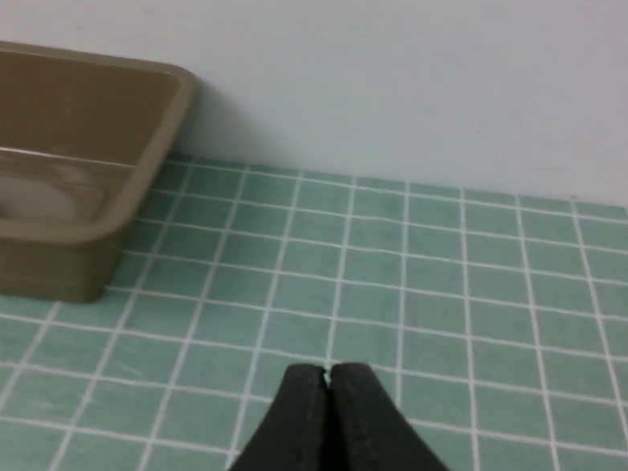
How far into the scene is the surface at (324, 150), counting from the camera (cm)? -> 63.9
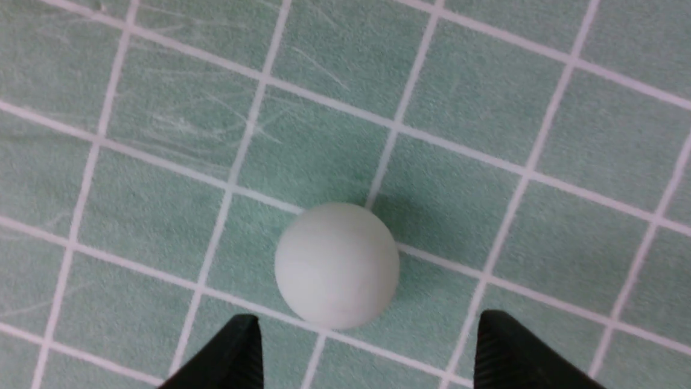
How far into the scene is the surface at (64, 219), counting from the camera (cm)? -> 20.0
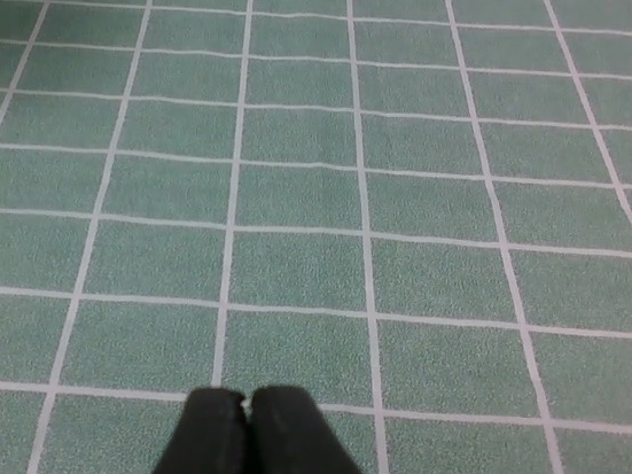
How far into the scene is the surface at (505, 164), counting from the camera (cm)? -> 41.1
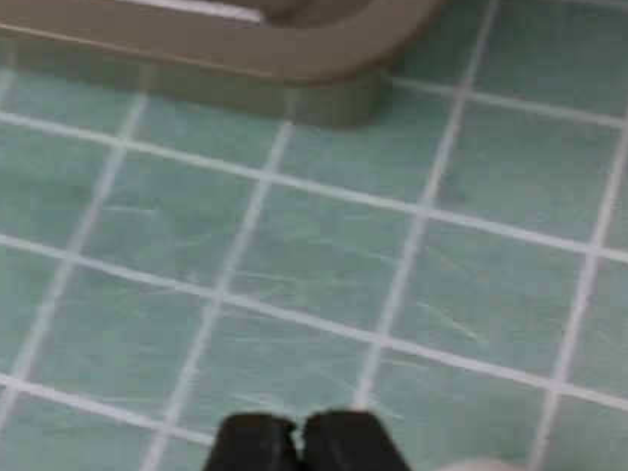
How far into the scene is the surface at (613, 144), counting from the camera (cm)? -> 37.3
